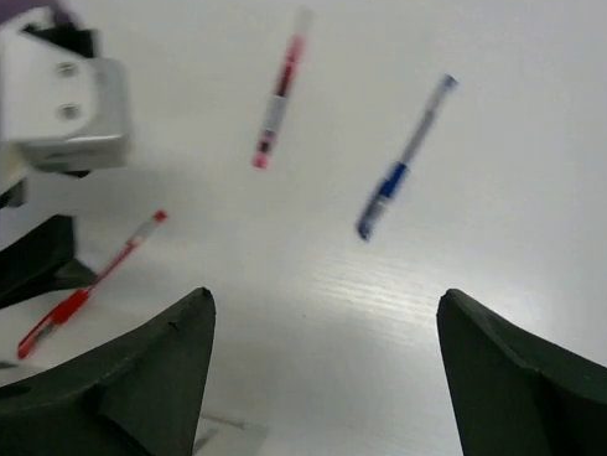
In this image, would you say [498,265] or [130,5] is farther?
[130,5]

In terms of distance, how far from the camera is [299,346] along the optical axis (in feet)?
1.19

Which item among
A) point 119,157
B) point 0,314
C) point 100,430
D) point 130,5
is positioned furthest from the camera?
point 130,5

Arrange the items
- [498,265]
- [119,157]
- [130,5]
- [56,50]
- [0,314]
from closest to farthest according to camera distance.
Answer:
[56,50] < [119,157] < [498,265] < [0,314] < [130,5]

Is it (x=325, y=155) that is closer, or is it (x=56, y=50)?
(x=56, y=50)

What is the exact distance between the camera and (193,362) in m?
0.13

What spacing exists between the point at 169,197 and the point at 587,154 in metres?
0.33

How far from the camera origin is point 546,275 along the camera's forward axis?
1.167ft

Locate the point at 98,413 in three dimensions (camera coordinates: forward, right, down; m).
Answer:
(0.076, -0.031, 0.028)

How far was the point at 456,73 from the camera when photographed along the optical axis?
388mm

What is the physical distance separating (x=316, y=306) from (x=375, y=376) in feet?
0.22

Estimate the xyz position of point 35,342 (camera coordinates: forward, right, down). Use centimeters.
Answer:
(37.6, -20.0, 8.6)

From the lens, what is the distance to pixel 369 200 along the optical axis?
14.77 inches

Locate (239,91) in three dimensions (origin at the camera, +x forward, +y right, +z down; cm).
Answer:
(40.0, -5.1, -11.1)

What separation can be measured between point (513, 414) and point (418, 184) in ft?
0.99

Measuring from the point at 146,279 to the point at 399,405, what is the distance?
211 millimetres

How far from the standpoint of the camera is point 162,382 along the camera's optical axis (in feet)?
0.34

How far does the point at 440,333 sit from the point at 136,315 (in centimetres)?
28.8

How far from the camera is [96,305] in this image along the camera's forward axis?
379 millimetres

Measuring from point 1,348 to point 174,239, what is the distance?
152 mm

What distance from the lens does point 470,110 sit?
38.2cm

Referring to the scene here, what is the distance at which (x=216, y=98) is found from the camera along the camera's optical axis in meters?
0.40

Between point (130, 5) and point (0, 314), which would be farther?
point (130, 5)
